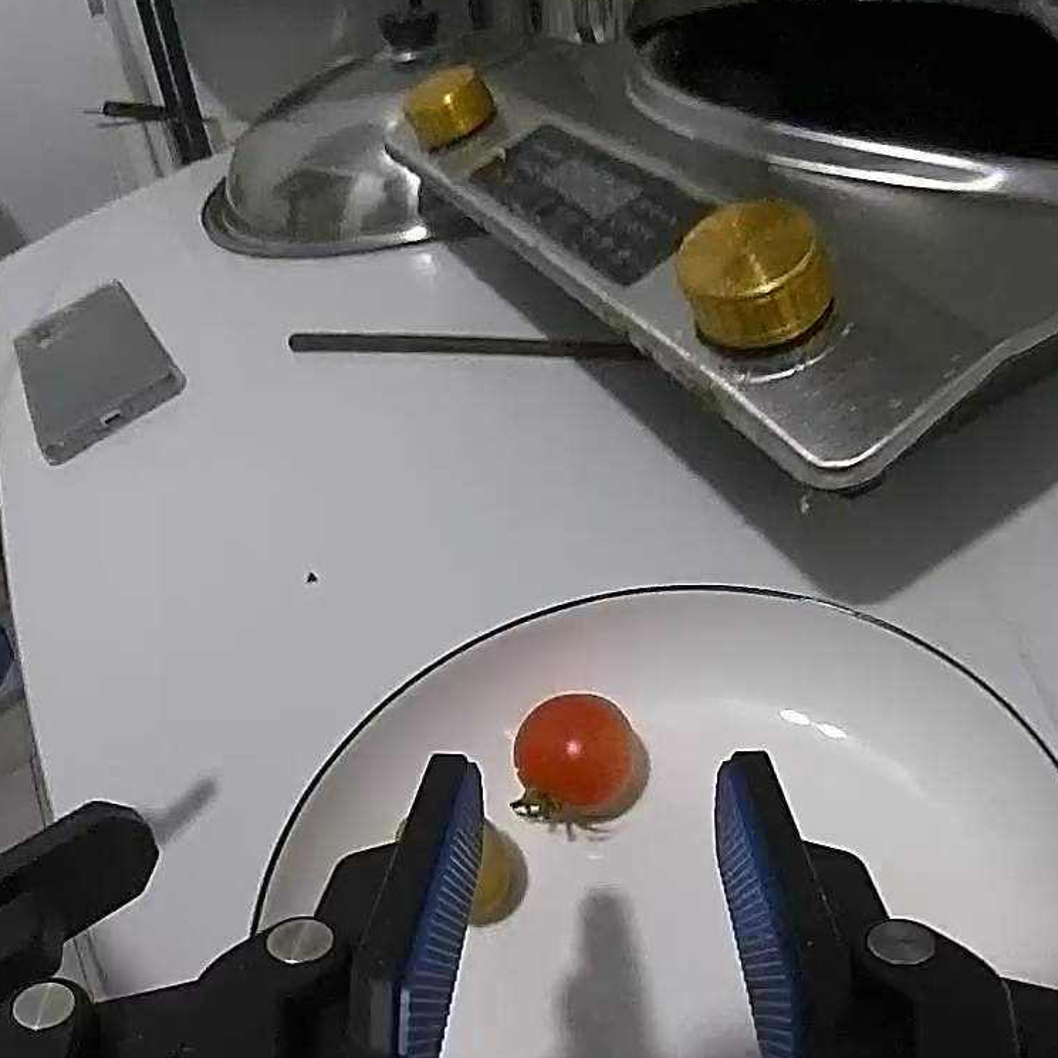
- Suppose a straight sweep across the picture passes the tomato at 581,769 and then the lid at 313,178. Does it end on the left or right side?
- left
- Suppose the tomato at 581,769 gets carried past the lid at 313,178 to its far side. Would it go right or left across the image?
- left
- For the lid at 313,178 and the tomato at 581,769 to be equally far from the camera by moving only the tomato at 581,769, should the tomato at 581,769 go away from the camera or toward the camera?
- away from the camera
